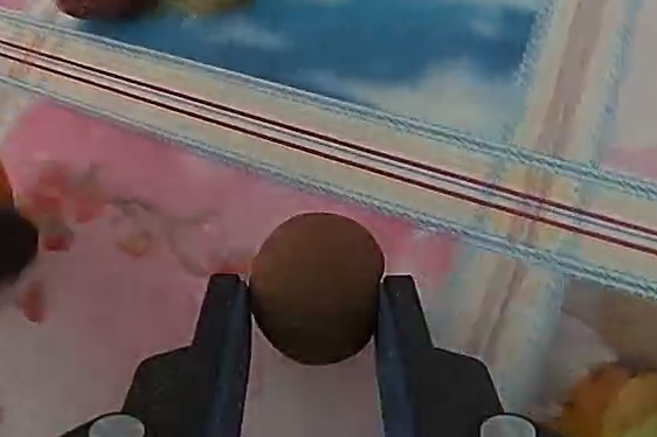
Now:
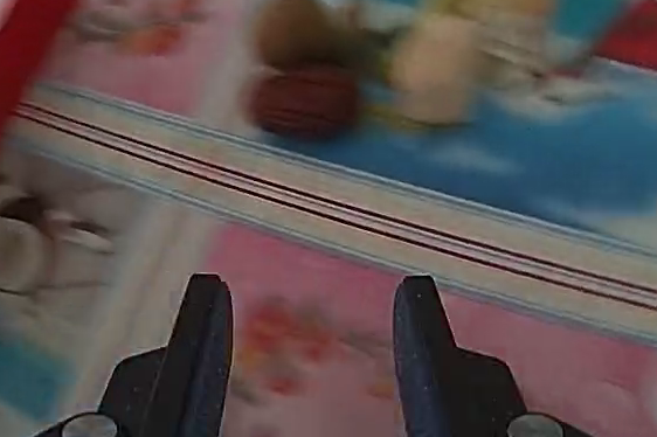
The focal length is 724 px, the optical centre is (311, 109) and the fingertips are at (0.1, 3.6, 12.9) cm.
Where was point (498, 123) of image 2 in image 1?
[279, 2]
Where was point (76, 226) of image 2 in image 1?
out of view
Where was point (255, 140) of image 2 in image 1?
[69, 27]
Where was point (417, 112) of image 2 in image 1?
out of view
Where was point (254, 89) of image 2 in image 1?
out of view
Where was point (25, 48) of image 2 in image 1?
out of view
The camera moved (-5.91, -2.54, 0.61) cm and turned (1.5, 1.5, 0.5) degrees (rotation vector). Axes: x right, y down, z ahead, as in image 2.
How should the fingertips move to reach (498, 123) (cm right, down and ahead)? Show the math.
Same point in image 1: (279, 2)
Lens distortion: small
With the camera's turn undone = (279, 2) rotated by (-1.5, -1.5, -0.5) degrees = (259, 22)
Parallax in x = 259 - 498 = -239 px
Pixels from centre = 259 - 311 = -52 px
Depth = (focal length * move right - pixels from centre * move ahead) / parallax = (724 * (-5.91) - (-52) * 0.61) / (-239) = (-4278.84 - (-31.72)) / (-239) = -4247.12 / (-239) = 17.8 cm
Right of the camera = (x - centre x) * depth / focal length = (498 - 311) * 17.8 / 724 = 4.6 cm
Down from the camera = (y - centre y) * depth / focal length = (123 - 109) * 17.8 / 724 = 0.3 cm
Offset = (right, down, depth) - fingertips = (4.6, 0.3, 17.8) - (0.1, 3.6, 12.9) = (4.5, -3.3, 4.9) cm
Between the fingers? no
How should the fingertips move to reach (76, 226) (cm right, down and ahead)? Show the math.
Same point in image 1: out of view, so can't triangulate
Depth by eye ~ 19.0 cm
Right of the camera ~ -6.5 cm
Down from the camera ~ 3.2 cm
Offset = (right, down, depth) - fingertips = (-6.5, 3.2, 19.0) - (0.1, 3.6, 12.9) = (-6.6, -0.4, 6.1) cm
Between the fingers? no
